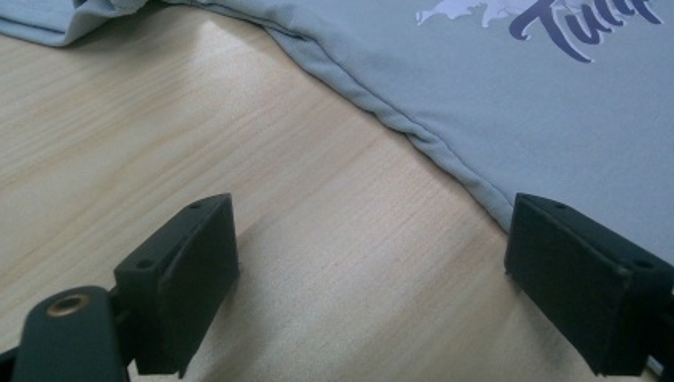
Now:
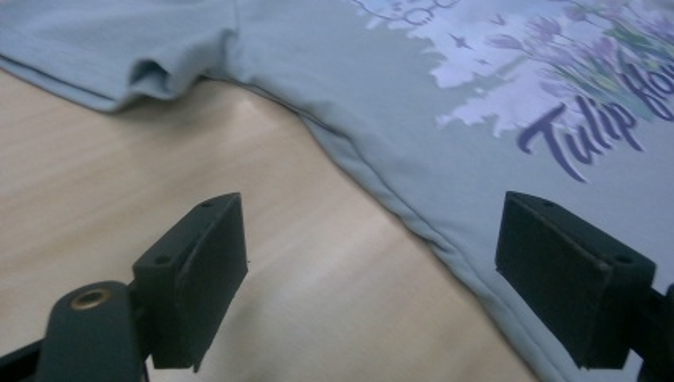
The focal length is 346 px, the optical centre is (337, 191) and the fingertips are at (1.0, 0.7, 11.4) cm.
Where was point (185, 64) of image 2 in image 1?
out of view
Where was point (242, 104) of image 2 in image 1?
[205, 25]
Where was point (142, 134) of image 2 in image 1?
[102, 65]
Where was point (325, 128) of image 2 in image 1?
[291, 35]
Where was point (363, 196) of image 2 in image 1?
[334, 98]
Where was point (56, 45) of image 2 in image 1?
out of view
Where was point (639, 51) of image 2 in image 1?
out of view
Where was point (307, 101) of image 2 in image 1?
[268, 6]
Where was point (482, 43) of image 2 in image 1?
out of view
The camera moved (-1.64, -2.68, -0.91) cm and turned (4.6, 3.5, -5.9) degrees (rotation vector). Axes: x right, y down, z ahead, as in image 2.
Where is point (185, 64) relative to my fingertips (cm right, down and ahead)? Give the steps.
Match in image 1: out of view, so can't triangulate
Depth ≈ 14.4 cm
Right of the camera = (x - centre x) · depth / focal length = (185 - 337) · 14.4 / 346 = -6.3 cm
Down from the camera = (y - centre y) · depth / focal length = (64 - 191) · 14.4 / 346 = -5.3 cm
Offset = (right, down, depth) - fingertips = (-6.3, -5.3, 14.4) - (1.0, 0.7, 11.4) = (-7.3, -6.0, 3.0) cm
Between the fingers? no
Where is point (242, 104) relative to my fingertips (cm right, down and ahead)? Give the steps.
Match in image 1: (205, 25)
Lens distortion: small
Without the rotation = (205, 25) rotated by (-4.6, -3.5, 5.9) degrees = (202, 41)
Shift in y = 41 - 104 = -63 px
Pixels from centre = 41 - 191 = -150 px
Depth = (focal length · move down - pixels from centre · move ahead) / shift = (346 · (-2.68) - (-150) · (-0.91)) / (-63) = (-927.28 - 136.5) / (-63) = -1063.78 / (-63) = 16.9 cm
Right of the camera = (x - centre x) · depth / focal length = (242 - 337) · 16.9 / 346 = -4.6 cm
Down from the camera = (y - centre y) · depth / focal length = (104 - 191) · 16.9 / 346 = -4.2 cm
Offset = (right, down, depth) - fingertips = (-4.6, -4.2, 16.9) - (1.0, 0.7, 11.4) = (-5.6, -4.9, 5.5) cm
Between the fingers? no
